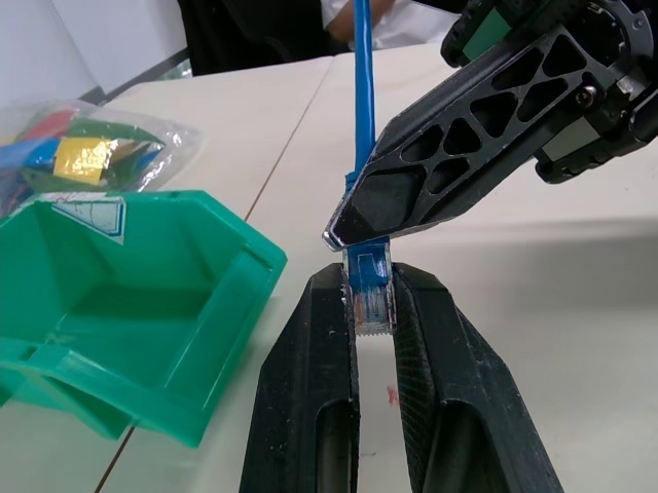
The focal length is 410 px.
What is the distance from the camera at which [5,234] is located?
24.2 cm

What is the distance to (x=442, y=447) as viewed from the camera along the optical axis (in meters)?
0.062

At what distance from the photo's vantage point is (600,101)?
0.324 ft

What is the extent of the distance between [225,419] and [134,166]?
27.9cm

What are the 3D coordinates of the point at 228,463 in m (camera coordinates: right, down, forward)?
(-0.046, 0.100, 0.186)

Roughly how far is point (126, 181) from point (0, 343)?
23.9 centimetres

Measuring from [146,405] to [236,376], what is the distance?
61mm

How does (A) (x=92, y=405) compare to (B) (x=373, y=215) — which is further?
(A) (x=92, y=405)

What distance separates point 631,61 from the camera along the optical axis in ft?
0.313

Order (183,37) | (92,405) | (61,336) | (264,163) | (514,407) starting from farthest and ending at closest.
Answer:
1. (183,37)
2. (264,163)
3. (61,336)
4. (92,405)
5. (514,407)

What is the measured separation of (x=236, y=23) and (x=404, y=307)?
3.111 ft

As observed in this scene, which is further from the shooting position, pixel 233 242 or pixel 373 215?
pixel 233 242

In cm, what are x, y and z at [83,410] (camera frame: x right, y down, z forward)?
(-10.7, 7.1, 17.5)

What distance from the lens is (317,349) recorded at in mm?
66

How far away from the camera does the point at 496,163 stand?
0.321ft

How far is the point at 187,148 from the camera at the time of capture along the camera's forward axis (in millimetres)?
446

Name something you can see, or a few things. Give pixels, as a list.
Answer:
- blue cable (361, 92)

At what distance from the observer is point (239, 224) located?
220mm
